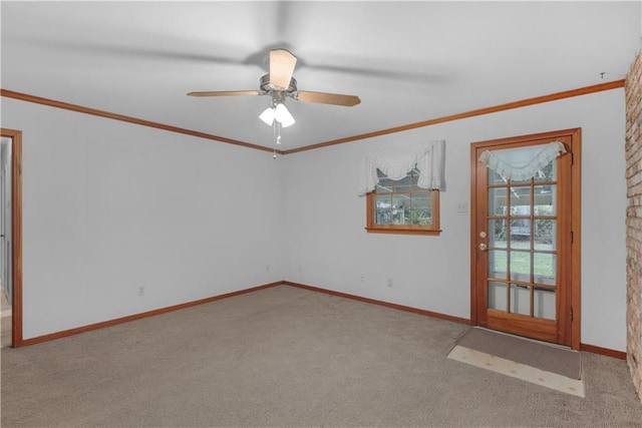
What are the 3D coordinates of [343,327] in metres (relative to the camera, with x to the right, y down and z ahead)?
(0.24, 1.23, 3.44)

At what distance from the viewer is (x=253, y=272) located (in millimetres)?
4996

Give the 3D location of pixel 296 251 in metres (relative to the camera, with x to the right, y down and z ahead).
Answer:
(-0.41, 0.62, 5.30)

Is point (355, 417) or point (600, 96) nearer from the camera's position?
point (355, 417)

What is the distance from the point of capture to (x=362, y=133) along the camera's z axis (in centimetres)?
432

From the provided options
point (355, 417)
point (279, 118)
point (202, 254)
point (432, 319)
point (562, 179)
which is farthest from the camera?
point (202, 254)

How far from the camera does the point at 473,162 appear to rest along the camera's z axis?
3438 mm

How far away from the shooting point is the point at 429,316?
148 inches

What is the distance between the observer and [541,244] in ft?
10.2

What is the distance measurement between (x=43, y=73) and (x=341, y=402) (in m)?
3.32

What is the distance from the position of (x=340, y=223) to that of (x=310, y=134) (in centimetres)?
134

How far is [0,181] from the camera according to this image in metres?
5.39

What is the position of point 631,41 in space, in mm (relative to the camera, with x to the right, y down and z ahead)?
(1973, -1096, 2014)

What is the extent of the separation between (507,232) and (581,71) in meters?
1.53

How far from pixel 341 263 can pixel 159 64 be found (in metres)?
3.34

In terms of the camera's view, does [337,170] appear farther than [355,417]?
Yes

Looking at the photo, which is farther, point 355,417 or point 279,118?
point 279,118

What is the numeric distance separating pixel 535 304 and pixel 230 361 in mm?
2928

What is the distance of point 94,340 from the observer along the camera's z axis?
3.08 m

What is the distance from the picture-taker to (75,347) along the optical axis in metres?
2.93

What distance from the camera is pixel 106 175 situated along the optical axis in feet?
11.4

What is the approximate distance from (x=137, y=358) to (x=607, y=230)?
4174 millimetres

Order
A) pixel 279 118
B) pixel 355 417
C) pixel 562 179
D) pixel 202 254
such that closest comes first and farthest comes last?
1. pixel 355 417
2. pixel 279 118
3. pixel 562 179
4. pixel 202 254
